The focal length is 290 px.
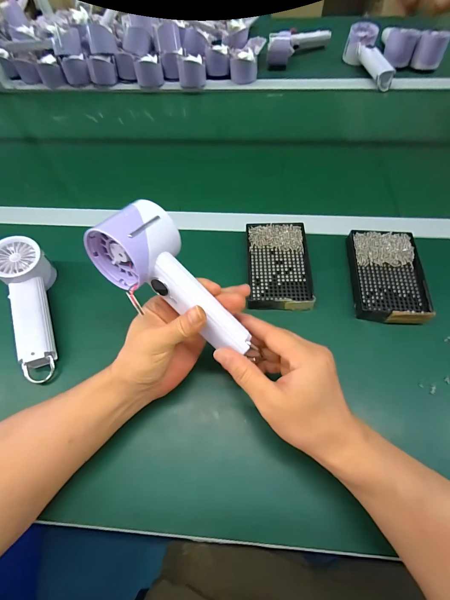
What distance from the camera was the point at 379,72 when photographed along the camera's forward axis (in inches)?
25.54

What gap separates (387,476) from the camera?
227 mm

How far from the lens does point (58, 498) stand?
293 mm

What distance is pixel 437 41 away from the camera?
650 mm

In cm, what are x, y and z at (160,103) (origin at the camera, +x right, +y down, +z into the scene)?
(-17.5, -53.4, 78.4)

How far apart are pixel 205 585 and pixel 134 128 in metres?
1.024

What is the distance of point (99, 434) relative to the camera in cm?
28.8

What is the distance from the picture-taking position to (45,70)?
0.696 meters

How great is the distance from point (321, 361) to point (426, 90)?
2.502 ft

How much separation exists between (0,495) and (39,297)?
225 mm

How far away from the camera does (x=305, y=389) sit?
0.772 feet

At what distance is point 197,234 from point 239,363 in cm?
24.9

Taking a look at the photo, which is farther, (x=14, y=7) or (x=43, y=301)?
(x=14, y=7)

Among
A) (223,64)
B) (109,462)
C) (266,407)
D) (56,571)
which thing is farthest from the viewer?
(56,571)

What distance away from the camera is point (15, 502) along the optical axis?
0.256 m

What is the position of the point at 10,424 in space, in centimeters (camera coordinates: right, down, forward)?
(-20.6, 11.9, 27.7)

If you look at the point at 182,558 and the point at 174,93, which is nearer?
the point at 182,558

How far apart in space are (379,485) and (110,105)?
999 mm

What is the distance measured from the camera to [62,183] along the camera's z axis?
992 millimetres

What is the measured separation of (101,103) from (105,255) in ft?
2.525

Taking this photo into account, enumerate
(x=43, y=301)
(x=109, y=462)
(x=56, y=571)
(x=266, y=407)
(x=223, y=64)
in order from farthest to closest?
(x=56, y=571), (x=223, y=64), (x=43, y=301), (x=109, y=462), (x=266, y=407)

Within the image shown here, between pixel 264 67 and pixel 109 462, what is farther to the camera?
pixel 264 67

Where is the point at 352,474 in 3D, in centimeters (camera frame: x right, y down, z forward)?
(10.3, 14.1, 23.2)
